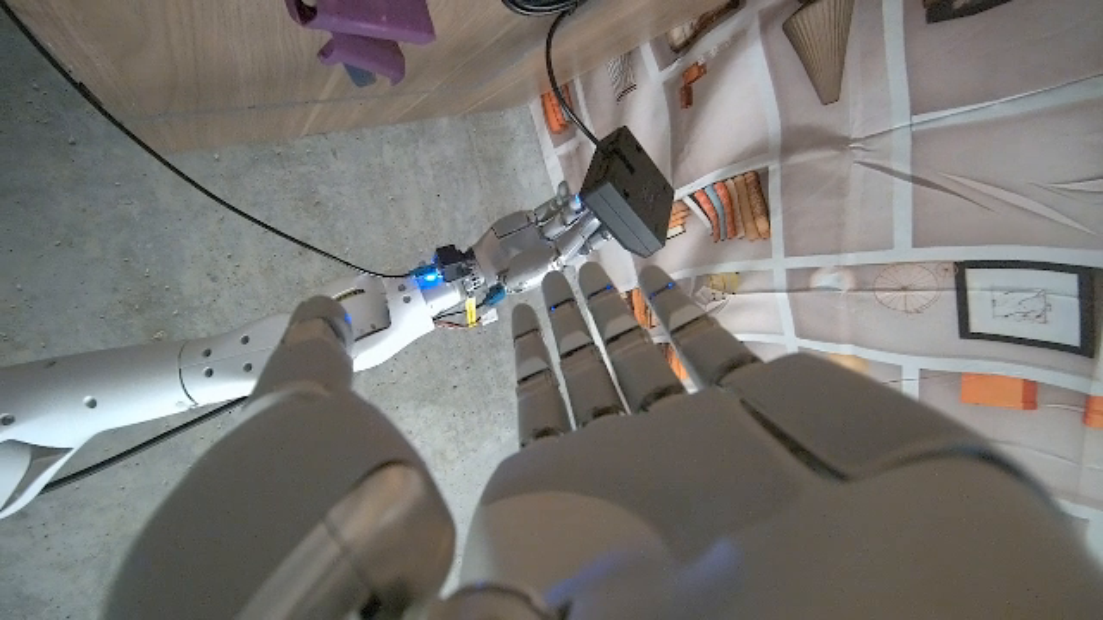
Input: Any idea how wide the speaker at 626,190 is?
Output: It's about 108 millimetres across.
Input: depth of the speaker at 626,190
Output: 354 millimetres or so.
